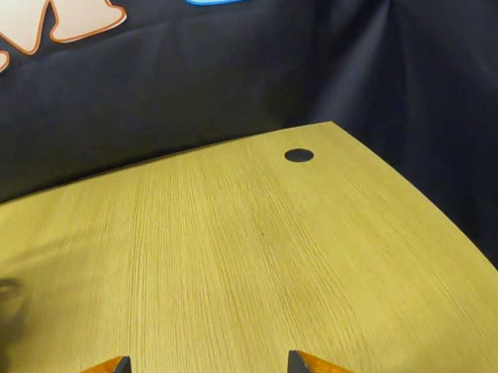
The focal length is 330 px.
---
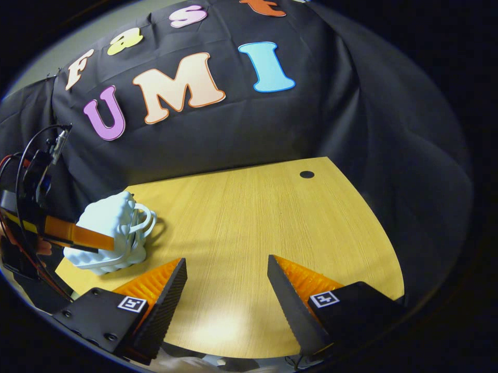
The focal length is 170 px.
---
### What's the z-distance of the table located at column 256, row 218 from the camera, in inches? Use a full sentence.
The z-distance from the camera to the table located at column 256, row 218 is 18.3 inches.

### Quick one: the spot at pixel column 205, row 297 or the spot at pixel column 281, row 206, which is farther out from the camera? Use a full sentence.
Between the spot at pixel column 281, row 206 and the spot at pixel column 205, row 297, the object deeper in the scene is the spot at pixel column 281, row 206.

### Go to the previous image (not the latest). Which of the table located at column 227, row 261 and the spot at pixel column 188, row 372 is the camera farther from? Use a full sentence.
Out of the table located at column 227, row 261 and the spot at pixel column 188, row 372, the one further from the camera is the table located at column 227, row 261.

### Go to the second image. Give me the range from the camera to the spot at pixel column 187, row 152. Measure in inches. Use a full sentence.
The camera depth at the spot at pixel column 187, row 152 is 28.2 inches.

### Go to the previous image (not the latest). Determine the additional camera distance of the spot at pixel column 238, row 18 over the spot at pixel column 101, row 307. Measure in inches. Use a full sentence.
Relative to the camera, the spot at pixel column 238, row 18 is deeper than the spot at pixel column 101, row 307 by 8.8 inches.

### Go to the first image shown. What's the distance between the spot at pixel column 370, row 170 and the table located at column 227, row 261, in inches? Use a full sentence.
Between the spot at pixel column 370, row 170 and the table located at column 227, row 261, the distance is 12.4 inches.

